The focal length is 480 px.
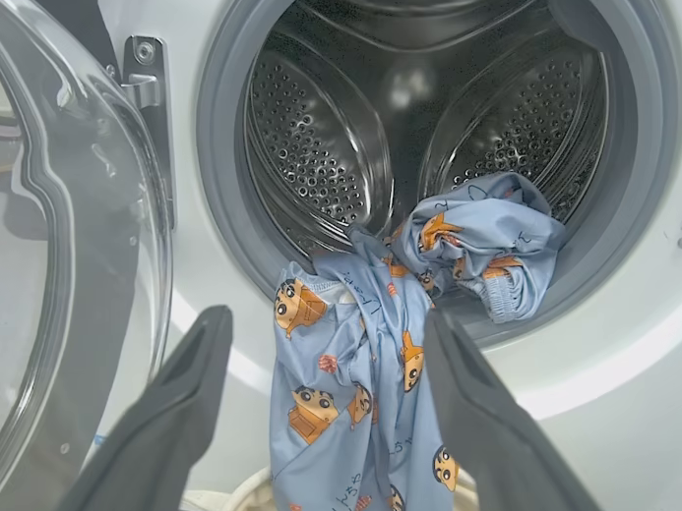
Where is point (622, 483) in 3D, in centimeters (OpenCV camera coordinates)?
(27.6, 22.5, 46.1)

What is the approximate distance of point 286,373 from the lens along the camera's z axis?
1.341 feet

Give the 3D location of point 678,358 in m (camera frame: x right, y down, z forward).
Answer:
(0.271, 0.083, 0.379)

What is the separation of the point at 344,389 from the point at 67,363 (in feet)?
0.675

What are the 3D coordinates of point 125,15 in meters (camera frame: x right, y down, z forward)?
(-0.140, -0.157, 0.314)

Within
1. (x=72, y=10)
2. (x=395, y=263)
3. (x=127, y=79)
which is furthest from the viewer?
(x=395, y=263)

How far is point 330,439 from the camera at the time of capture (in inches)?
15.90

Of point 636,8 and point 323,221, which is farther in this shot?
point 323,221

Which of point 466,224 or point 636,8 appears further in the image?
point 466,224

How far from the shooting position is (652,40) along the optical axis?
28.7 centimetres

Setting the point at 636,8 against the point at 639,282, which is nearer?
the point at 636,8

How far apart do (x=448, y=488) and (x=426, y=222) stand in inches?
8.82

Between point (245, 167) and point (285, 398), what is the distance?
196mm

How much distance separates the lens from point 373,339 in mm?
393

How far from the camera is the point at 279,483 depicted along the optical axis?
0.408m

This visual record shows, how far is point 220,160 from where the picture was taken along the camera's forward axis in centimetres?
36.3

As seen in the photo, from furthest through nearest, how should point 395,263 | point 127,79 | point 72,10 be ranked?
point 395,263, point 127,79, point 72,10

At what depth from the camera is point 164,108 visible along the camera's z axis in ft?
1.119

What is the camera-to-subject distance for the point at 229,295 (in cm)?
42.5

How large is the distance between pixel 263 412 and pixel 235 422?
34 millimetres

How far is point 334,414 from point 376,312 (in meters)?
0.093

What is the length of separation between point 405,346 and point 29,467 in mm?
271

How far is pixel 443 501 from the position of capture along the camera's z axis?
1.325 ft
